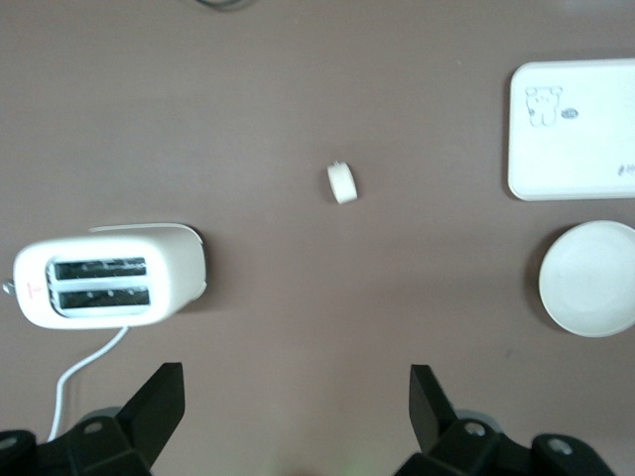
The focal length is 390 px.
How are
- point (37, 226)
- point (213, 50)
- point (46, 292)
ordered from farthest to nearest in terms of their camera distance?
point (37, 226)
point (213, 50)
point (46, 292)

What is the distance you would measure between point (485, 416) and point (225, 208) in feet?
1.980

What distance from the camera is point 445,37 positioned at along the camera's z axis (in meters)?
0.625

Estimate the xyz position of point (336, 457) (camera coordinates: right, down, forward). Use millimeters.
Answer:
(31, 408, 723)

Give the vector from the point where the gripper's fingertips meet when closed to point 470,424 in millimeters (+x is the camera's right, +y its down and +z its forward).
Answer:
(52, -12, -59)

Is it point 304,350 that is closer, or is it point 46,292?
point 46,292

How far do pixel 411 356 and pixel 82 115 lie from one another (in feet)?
2.338

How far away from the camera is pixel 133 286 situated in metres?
0.532

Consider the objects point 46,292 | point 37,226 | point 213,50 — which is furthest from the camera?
point 37,226

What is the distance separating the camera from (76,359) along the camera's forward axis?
70.8 centimetres

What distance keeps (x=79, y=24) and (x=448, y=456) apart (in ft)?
2.648

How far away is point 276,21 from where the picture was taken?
62.7 cm

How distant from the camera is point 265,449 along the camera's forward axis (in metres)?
0.725

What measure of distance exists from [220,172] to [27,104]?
1.147 feet

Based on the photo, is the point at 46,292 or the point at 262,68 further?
the point at 262,68

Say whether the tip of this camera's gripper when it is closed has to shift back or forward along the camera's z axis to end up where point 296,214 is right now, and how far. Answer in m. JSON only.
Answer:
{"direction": "forward", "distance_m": 0.503}

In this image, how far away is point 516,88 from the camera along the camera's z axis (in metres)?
0.629

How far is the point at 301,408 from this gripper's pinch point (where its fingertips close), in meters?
0.601

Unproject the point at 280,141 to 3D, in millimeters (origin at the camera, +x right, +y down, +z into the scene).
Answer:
(-68, -171, 652)

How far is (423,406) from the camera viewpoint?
12.8 cm

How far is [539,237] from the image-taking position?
66.4cm

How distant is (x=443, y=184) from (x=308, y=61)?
1.003ft

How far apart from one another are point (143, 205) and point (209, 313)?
0.224 m

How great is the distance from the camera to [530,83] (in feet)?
2.058

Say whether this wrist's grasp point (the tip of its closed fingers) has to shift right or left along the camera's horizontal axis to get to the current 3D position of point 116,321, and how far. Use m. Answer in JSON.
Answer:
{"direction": "left", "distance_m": 0.276}

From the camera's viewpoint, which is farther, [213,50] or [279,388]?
[279,388]

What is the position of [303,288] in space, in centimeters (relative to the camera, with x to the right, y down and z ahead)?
(-3.1, 8.1, 68.3)
